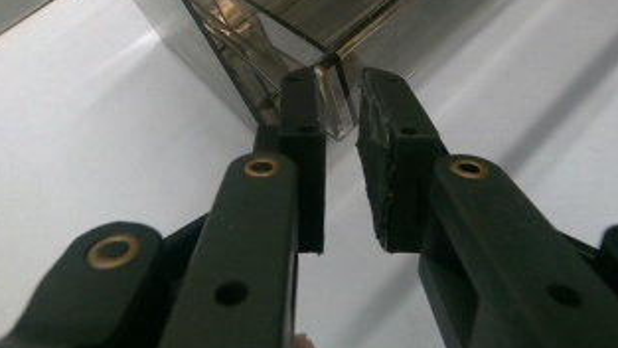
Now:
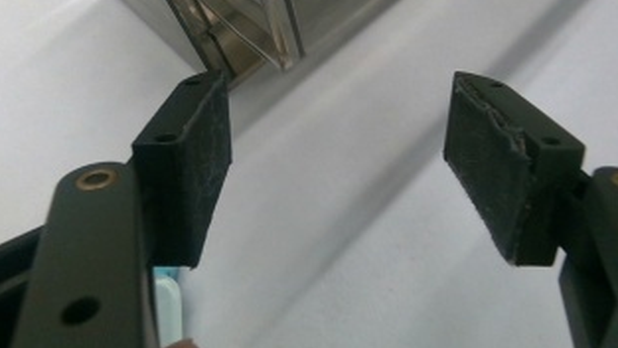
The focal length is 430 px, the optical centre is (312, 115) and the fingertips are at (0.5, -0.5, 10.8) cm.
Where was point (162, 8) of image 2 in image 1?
[219, 73]
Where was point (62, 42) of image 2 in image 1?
[117, 94]
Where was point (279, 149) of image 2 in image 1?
[339, 216]
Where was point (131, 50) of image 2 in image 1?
[183, 103]
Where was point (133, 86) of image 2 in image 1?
[187, 142]
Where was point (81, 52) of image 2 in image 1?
[136, 105]
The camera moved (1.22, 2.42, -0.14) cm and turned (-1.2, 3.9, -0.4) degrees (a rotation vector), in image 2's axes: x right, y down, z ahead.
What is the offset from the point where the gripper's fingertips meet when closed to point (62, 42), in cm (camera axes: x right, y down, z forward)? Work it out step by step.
Same point in image 1: (117, 94)
Lens distortion: small
Corrected for the turn = (117, 94) rotated by (1.2, -3.9, 0.4) degrees = (80, 83)
Shift in y = 83 - 42 = 41 px
Pixels from centre = 83 - 115 = -32 px
Depth = (focal length × move down - pixels from centre × move ahead) / shift = (430 × 2.42 - (-32) × (-0.14)) / 41 = (1040.6 - 4.48) / 41 = 1036.12 / 41 = 25.3 cm
Right of the camera = (x - centre x) × depth / focal length = (62 - 312) × 25.3 / 430 = -14.7 cm
Down from the camera = (y - centre y) × depth / focal length = (42 - 115) × 25.3 / 430 = -4.3 cm
Offset = (right, down, depth) - fingertips = (-14.7, -4.3, 25.3) - (0.5, -0.5, 10.8) = (-15.2, -3.8, 14.5) cm
Between the fingers? no
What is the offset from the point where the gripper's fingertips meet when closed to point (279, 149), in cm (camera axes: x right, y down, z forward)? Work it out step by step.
Same point in image 1: (339, 216)
Lens distortion: small
Corrected for the turn = (339, 216) rotated by (1.2, -3.9, 0.4) degrees = (309, 206)
Shift in y = 206 - 149 = 57 px
Pixels from centre = 206 - 115 = 91 px
Depth = (focal length × move down - pixels from centre × move ahead) / shift = (430 × 2.42 - 91 × (-0.14)) / 57 = (1040.6 - (-12.74)) / 57 = 1053.34 / 57 = 18.5 cm
Right of the camera = (x - centre x) × depth / focal length = (279 - 312) × 18.5 / 430 = -1.4 cm
Down from the camera = (y - centre y) × depth / focal length = (149 - 115) × 18.5 / 430 = 1.5 cm
Offset = (right, down, depth) - fingertips = (-1.4, 1.5, 18.5) - (0.5, -0.5, 10.8) = (-1.9, 2.0, 7.7) cm
Between the fingers? no
